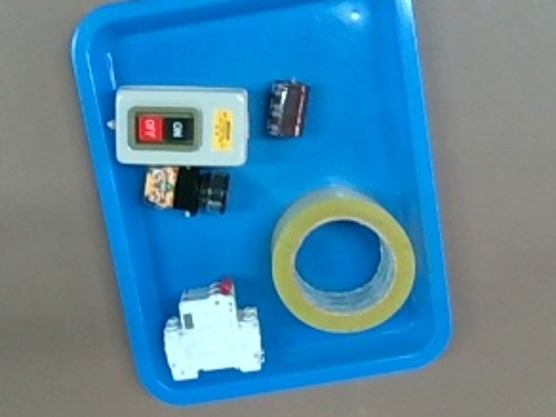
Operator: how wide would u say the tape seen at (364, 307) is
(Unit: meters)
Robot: 0.110 meters.
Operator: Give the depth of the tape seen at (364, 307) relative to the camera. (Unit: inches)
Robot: 23.3 inches.
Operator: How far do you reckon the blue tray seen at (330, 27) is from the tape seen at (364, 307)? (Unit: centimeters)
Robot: 22.5 centimeters.
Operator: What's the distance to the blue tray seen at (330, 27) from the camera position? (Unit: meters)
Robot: 0.587 meters.
